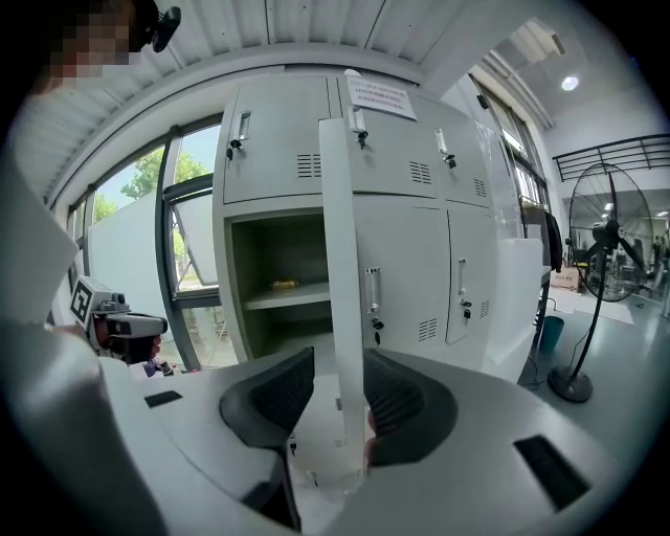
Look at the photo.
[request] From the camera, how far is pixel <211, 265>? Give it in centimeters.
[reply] ~103.4 centimeters.
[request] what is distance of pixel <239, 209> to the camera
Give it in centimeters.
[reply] ~31.0 centimeters.
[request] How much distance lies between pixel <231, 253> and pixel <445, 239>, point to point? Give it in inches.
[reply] ~22.1 inches.
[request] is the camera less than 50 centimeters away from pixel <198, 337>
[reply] No.
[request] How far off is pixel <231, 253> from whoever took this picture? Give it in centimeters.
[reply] ~32.9 centimeters.
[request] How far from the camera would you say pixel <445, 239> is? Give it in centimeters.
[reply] ~39.8 centimeters.
